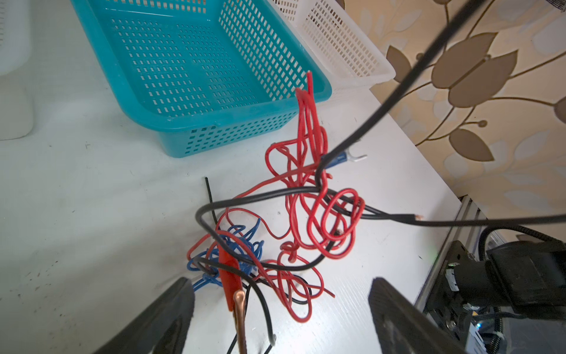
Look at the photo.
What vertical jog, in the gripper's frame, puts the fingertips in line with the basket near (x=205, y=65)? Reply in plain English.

The gripper's vertical error to the basket near (x=205, y=65), expressed in its own frame, is 9.4cm up.

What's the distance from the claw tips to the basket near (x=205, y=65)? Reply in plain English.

The gap from the gripper tips to the basket near (x=205, y=65) is around 37.4cm.

